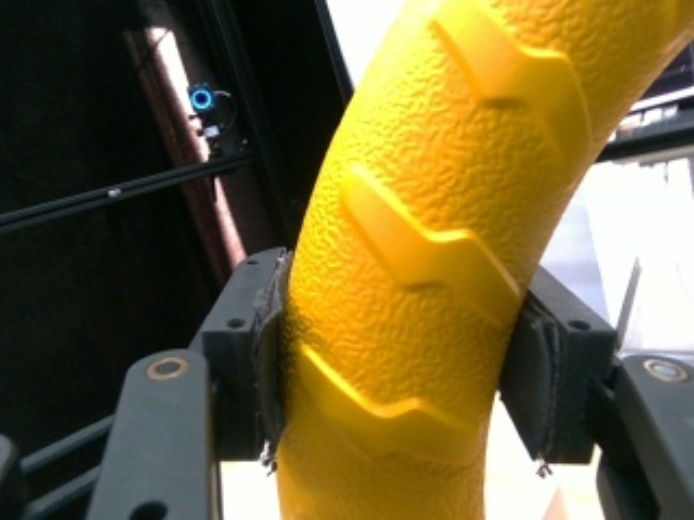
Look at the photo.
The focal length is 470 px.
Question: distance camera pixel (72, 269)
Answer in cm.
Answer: approx. 117.0 centimetres

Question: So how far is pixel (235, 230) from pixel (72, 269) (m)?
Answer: approx. 0.493 metres

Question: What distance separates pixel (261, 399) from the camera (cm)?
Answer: approx. 7.6 centimetres

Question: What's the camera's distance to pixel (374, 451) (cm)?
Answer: approx. 7.6 centimetres

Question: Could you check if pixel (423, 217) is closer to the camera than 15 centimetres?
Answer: yep

